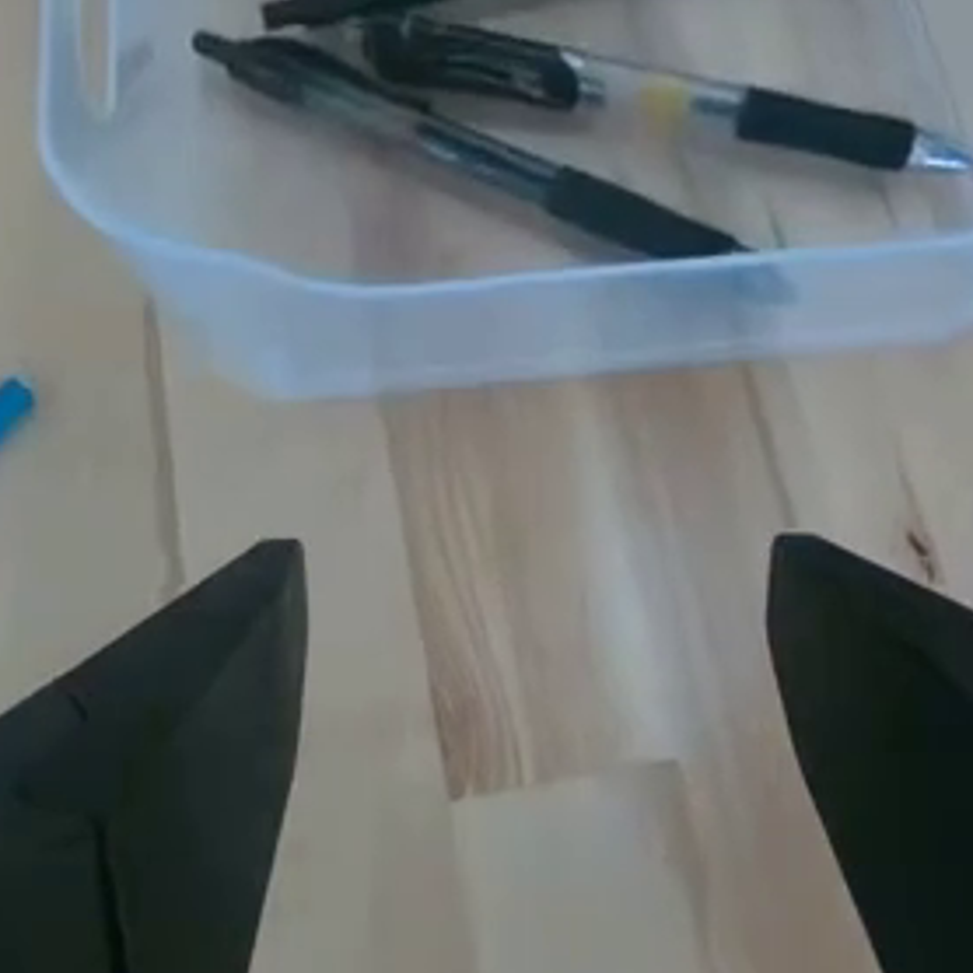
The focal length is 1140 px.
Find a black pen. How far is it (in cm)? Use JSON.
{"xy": [278, 64], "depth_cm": 26.0}
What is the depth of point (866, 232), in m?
0.253
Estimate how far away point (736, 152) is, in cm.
25.9
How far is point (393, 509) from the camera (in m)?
0.228
